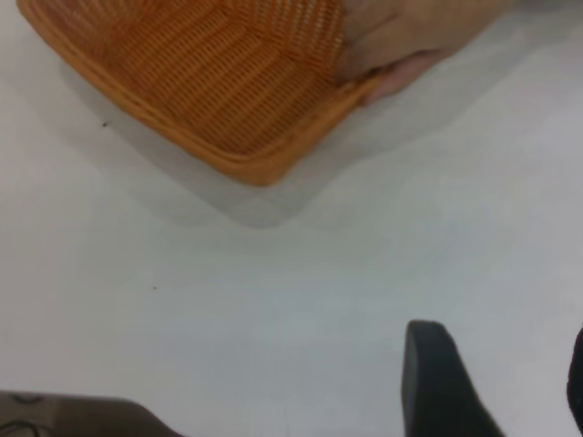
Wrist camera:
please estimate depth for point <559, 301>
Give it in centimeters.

41.9 centimeters

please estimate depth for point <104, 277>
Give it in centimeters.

44.0 centimeters

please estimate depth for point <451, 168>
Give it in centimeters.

46.9 centimeters

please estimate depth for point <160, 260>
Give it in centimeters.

44.4 centimeters

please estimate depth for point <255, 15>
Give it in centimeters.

52.3 centimeters

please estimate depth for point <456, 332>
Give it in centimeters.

41.2 centimeters

